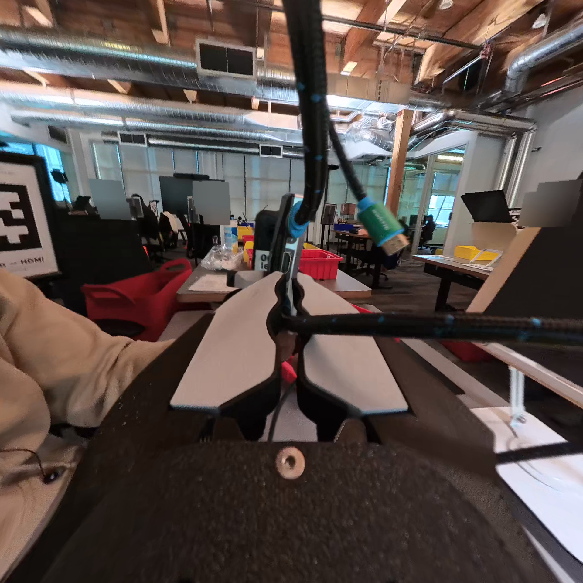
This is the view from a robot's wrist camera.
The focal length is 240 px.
the spot at (357, 104) vs the spot at (24, 472), which is further away
spot at (357, 104)
How far would I have to move to get from the spot at (95, 413) to the spot at (459, 104) in a straight line in m? No need to be exact. Leave out the unit.
5.4
How long would a straight line from the spot at (525, 143) to the spot at (379, 390) be in m? No need to be exact. Leave out the unit.
5.9
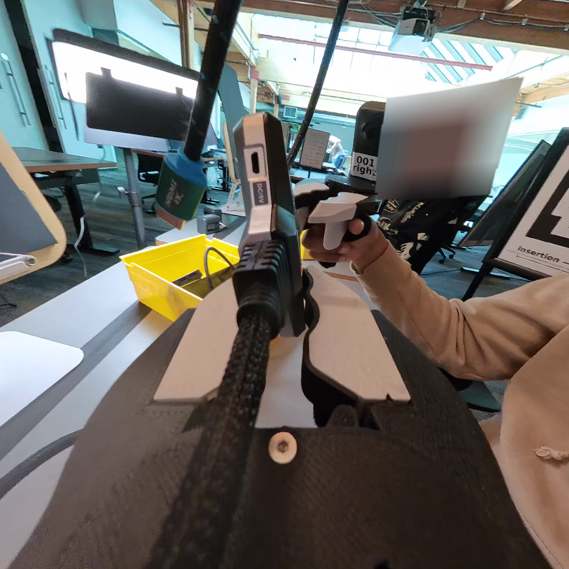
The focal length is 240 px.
the spot at (308, 197) vs the spot at (455, 67), which is further away
spot at (455, 67)
How far would I have to move to get from the spot at (555, 478) to the spot at (455, 67) in a straight line in m? No need to be exact. Leave out the unit.
7.0
How long would a straight line from the spot at (529, 475) to the spot at (308, 197) be in m? No need to be exact. Leave out the unit.
0.4
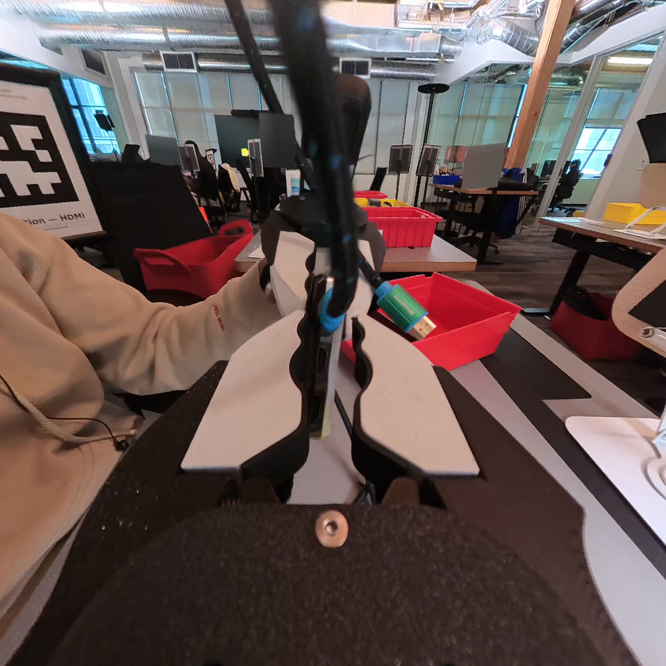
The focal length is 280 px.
the spot at (585, 374) vs the spot at (122, 158), which is further away
spot at (122, 158)
How far would I have to move to get from the spot at (255, 179) to the spot at (94, 66) in a straight line in m? No need to be exact. Leave out the unit.
5.2
How long would a straight line from the spot at (122, 158) to the spot at (191, 282) be in m? No need to be exact. Leave out the unit.
3.4
